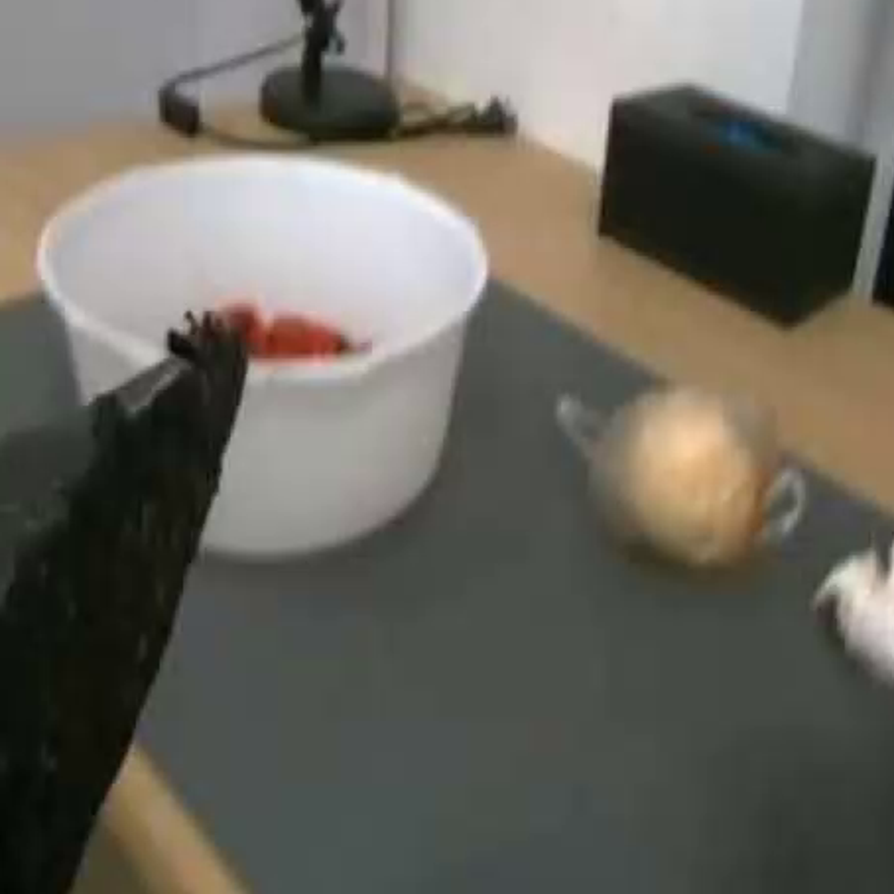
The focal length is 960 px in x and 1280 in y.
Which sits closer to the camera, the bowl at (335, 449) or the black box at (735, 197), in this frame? bowl
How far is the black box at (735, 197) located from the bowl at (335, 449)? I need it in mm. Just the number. 448
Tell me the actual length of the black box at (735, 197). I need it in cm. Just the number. 23.1
